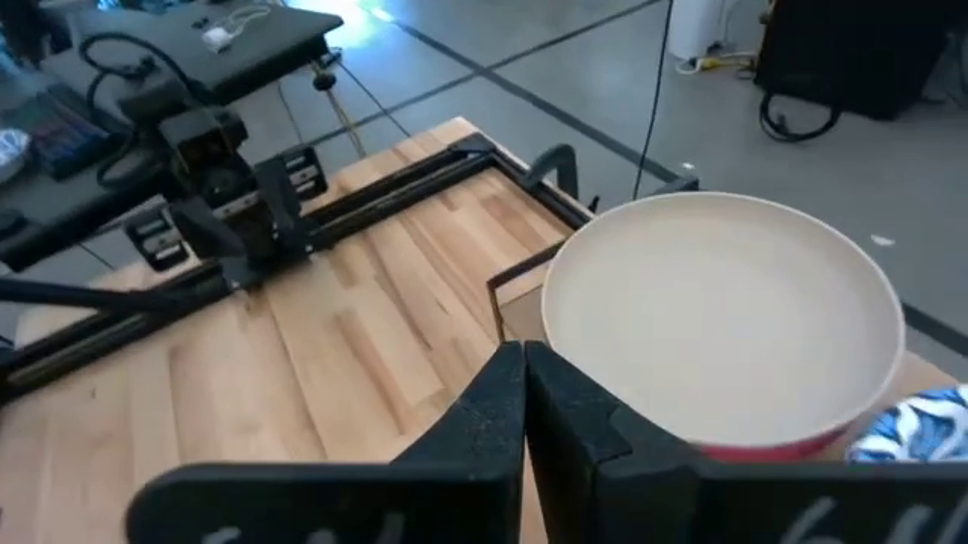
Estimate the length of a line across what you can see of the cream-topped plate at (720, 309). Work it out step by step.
True size ~ 19.4 cm
Opposite edges: (578, 232), (876, 400)
Apparent size = sqrt((876 - 578)**2 + (400 - 232)**2) = 342 px
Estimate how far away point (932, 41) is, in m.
1.764
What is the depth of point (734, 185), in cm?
189.7
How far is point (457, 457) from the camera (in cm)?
5.9
